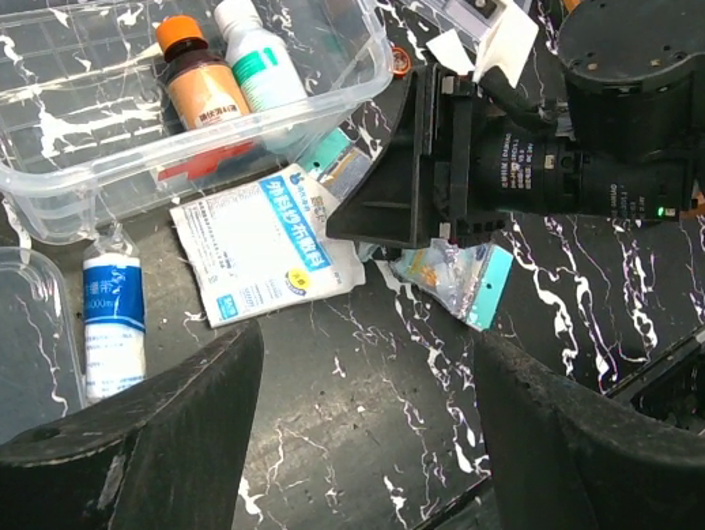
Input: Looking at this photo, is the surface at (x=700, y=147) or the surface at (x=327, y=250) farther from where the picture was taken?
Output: the surface at (x=327, y=250)
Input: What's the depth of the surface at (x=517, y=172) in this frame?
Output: 28.5 cm
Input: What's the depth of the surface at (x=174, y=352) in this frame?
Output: 34.5 cm
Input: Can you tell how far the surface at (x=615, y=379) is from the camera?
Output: 49.9 cm
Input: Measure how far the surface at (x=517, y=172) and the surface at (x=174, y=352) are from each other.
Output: 23.7 cm
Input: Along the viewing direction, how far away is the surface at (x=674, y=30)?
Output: 19.7 cm
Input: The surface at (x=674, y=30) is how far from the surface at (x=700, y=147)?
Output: 5.4 cm
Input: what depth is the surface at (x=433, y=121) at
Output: 28.6 cm
